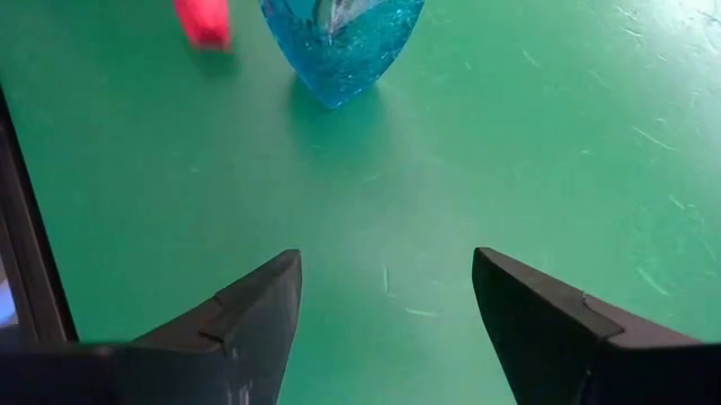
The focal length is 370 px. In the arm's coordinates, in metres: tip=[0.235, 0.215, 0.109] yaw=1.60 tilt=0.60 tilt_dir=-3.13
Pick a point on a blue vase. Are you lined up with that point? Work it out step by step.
Blue vase: pixel (341, 37)
Spot straight below the gripper: (375, 275)
Offset right in the picture ≈ -0.018 m
Offset up in the picture ≈ 0.109 m
Picture right, in the arm's axes = (cos(yaw), sin(yaw)) = (cos(1.60), sin(1.60)) = (-0.029, 1.000)
Picture up, in the arm's axes = (-sin(yaw), cos(yaw)) = (-1.000, -0.029)
Move = offset right × picture right + offset up × picture up = -0.018 × (-0.029, 1.000) + 0.109 × (-1.000, -0.029) = (-0.108, -0.021) m
New position = tip + move = (0.235, 0.215) + (-0.108, -0.021) = (0.127, 0.194) m
Length of the move = √((-0.108)² + (-0.021)²) = 0.110 m
Lined up (within 0.02 m)? 0.110 ≥ 0.02, so no
